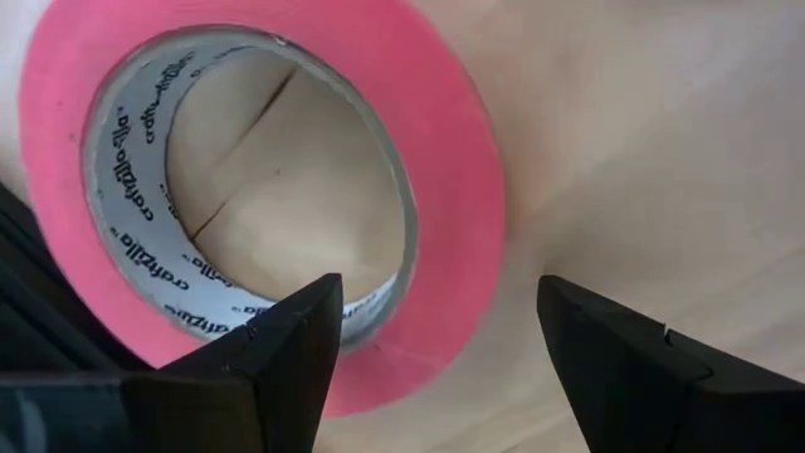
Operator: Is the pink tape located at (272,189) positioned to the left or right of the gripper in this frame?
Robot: left
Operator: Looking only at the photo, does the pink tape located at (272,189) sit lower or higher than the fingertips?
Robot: Higher.
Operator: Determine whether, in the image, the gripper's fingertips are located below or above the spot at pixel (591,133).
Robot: Below.
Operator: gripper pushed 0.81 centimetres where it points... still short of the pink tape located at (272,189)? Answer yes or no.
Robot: Yes.
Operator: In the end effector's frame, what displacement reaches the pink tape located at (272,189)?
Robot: 4.9 centimetres to the left; 2.6 centimetres up; 1.9 centimetres forward.
